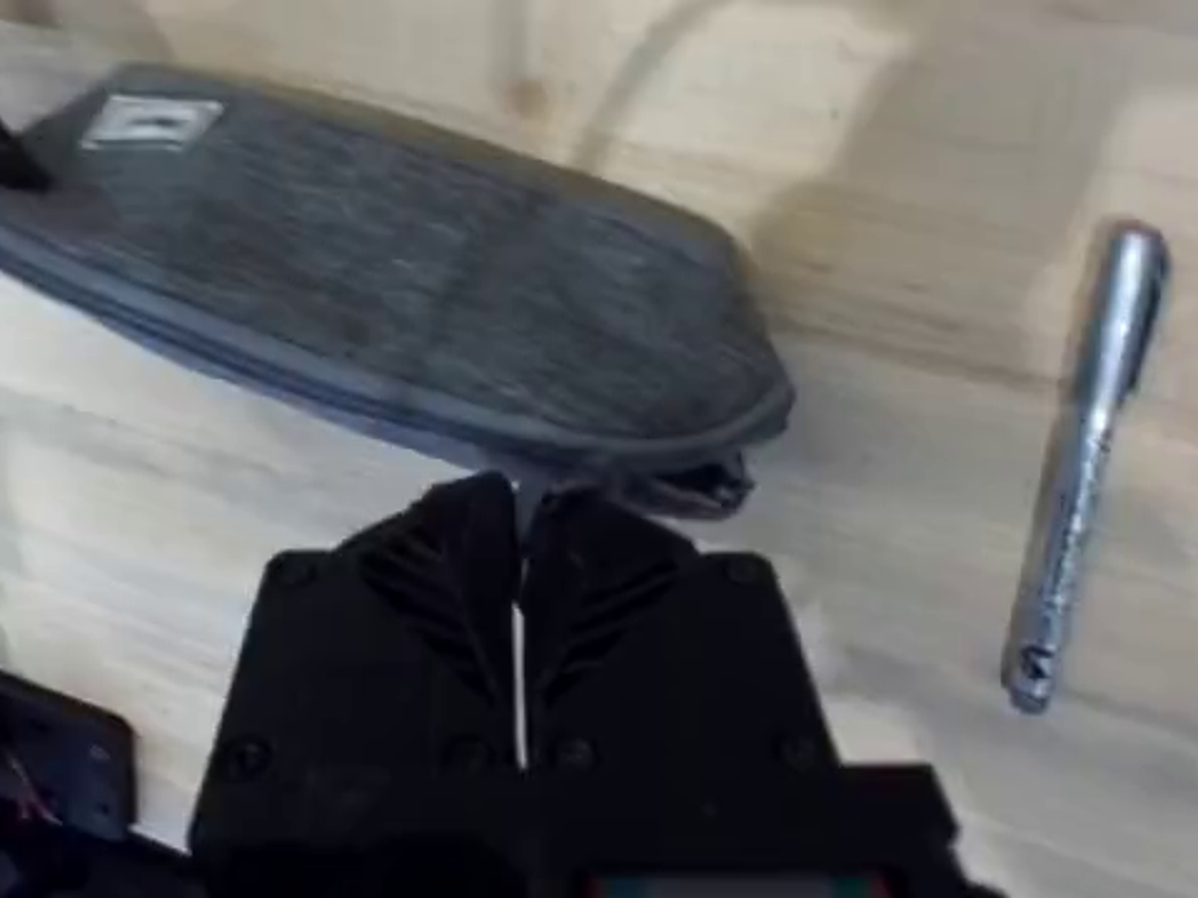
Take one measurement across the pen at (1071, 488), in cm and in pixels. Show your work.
Physical span ≈ 14.0 cm
Opposite edges: (1013, 704), (1144, 225)
Span in the image = √((1144 - 1013)² + (704 - 225)²) = 497 px
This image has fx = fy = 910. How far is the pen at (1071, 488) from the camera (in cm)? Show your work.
Depth = focal length × physical span / span in the image = 910 × 14.0 / 497 = 25.6 cm
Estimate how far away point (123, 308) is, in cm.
21.8
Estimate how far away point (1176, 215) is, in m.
0.224
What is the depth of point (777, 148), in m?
0.246
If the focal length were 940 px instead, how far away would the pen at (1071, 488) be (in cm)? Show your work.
Depth = focal length × physical span / span in the image = 940 × 14.0 / 497 = 26.5 cm
